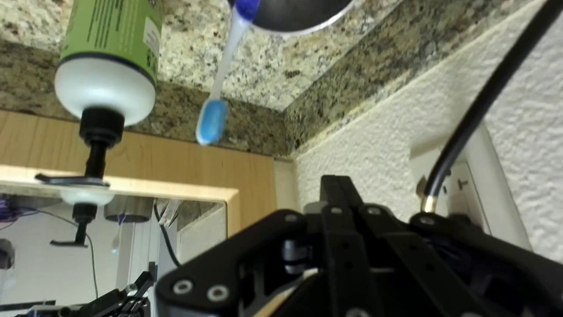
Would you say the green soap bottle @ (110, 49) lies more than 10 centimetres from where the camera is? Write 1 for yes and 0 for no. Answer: 1
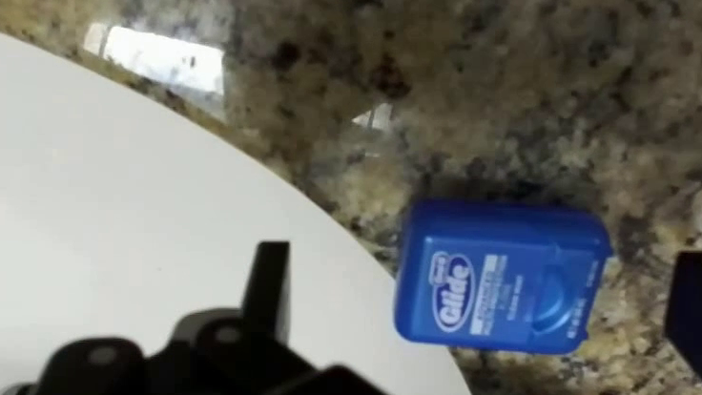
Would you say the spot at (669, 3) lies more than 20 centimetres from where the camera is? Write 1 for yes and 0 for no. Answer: 0
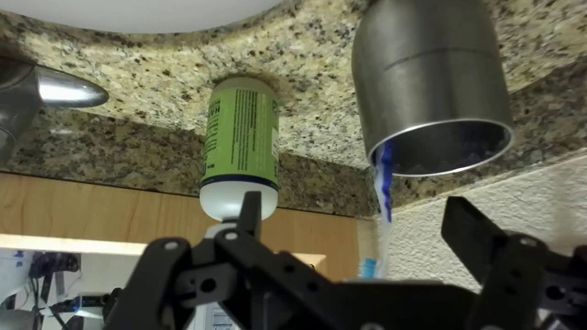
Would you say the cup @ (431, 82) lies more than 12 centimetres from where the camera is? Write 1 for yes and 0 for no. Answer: 1
